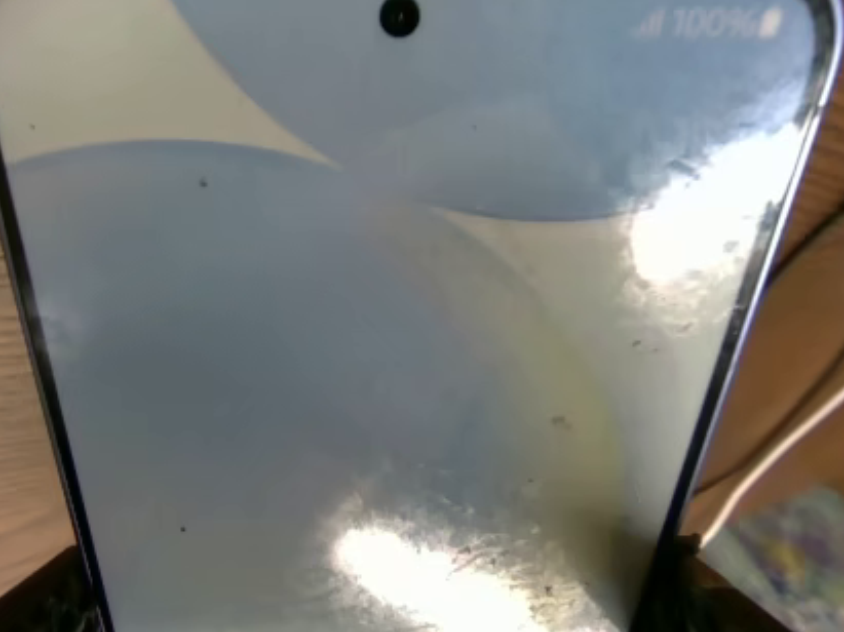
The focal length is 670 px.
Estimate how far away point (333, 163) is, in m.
0.062
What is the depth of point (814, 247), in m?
0.352
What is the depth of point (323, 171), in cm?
6.2
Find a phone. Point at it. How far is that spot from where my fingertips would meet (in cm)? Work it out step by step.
Where the fingertips would meet: pixel (340, 583), depth: about 9.5 cm
Phone: pixel (393, 202), depth: about 6.3 cm
Forward = object depth - fingertip depth = 6.3 - 9.5 = -3.2 cm
Right of the fingertips: about 0.5 cm
Down from the fingertips: about -4.8 cm
Straight-line distance = sqrt(forward^2 + right^2 + down^2) = sqrt((-3.2)^2 + 0.5^2 + (-4.8)^2) = 5.8 cm
